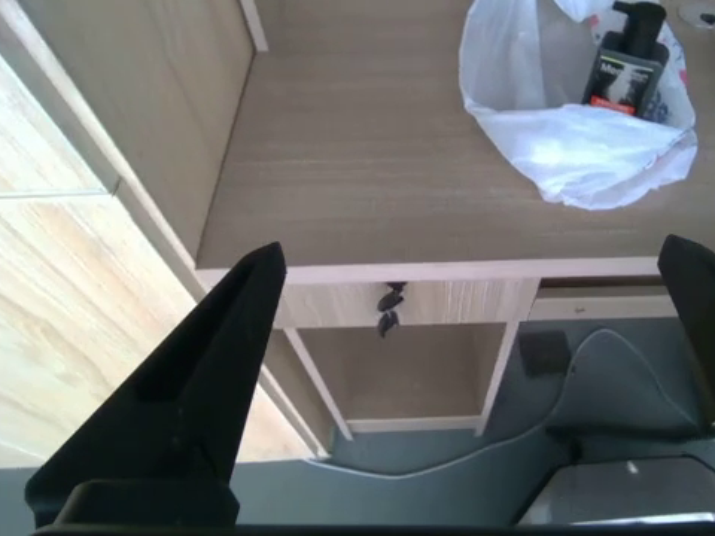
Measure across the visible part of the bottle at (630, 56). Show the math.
True span ~ 5.8 cm
Edges: (600, 47), (664, 66)
Apparent span = sqrt((664 - 600)**2 + (66 - 47)**2) = 67 px
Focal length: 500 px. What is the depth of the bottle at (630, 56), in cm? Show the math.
Depth = focal length * true span / apparent span = 500 * 5.8 / 67 = 43.3 cm
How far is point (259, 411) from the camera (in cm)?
71.9
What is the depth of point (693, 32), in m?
0.64
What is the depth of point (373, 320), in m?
0.54
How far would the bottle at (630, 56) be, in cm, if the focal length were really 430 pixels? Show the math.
Depth = focal length * true span / apparent span = 430 * 5.8 / 67 = 37.2 cm
